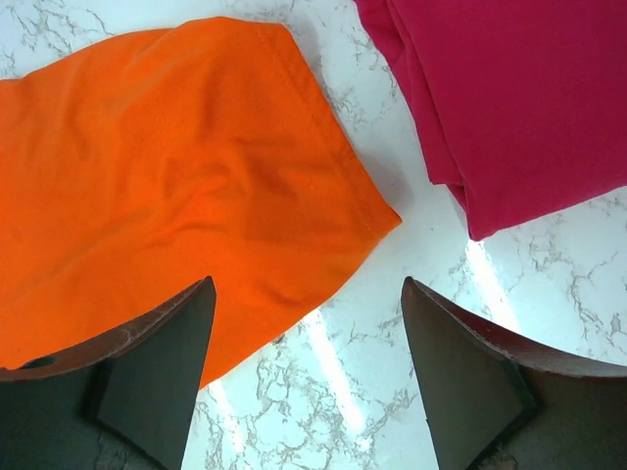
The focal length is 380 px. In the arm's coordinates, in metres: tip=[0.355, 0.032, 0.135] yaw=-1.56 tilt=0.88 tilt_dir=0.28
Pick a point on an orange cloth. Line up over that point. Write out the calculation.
Orange cloth: pixel (179, 156)
Where the gripper would land: (358, 262)
Offset right in the image: about -0.131 m
Offset up in the image: about 0.076 m
Image right, in the arm's axes = (cos(yaw), sin(yaw)) = (cos(-1.56), sin(-1.56)) = (0.011, -1.000)
Image up, in the arm's axes = (-sin(yaw), cos(yaw)) = (1.000, 0.011)
Move = offset right * image right + offset up * image up = -0.131 * (0.011, -1.000) + 0.076 * (1.000, 0.011) = (0.075, 0.132) m
New position = tip + move = (0.355, 0.032) + (0.075, 0.132) = (0.430, 0.164) m
Distance to move = sqrt(0.075^2 + 0.132^2) = 0.152 m
Lined up before the move (within 0.02 m)? 0.152 >= 0.02, so no
